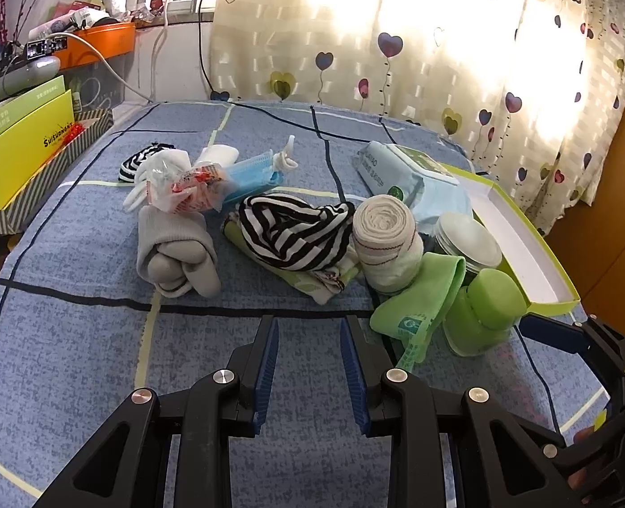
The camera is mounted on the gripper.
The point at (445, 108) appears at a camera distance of sixty-two centimetres.
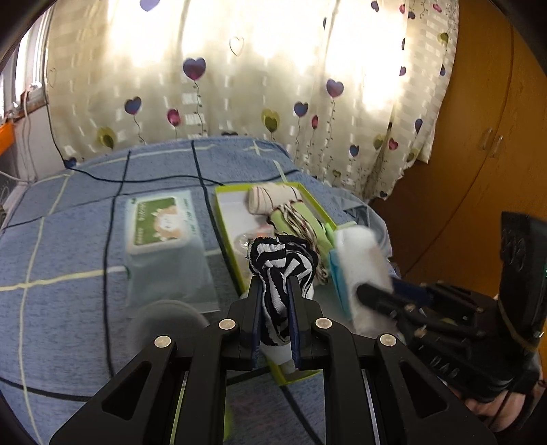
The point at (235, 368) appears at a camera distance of six centimetres.
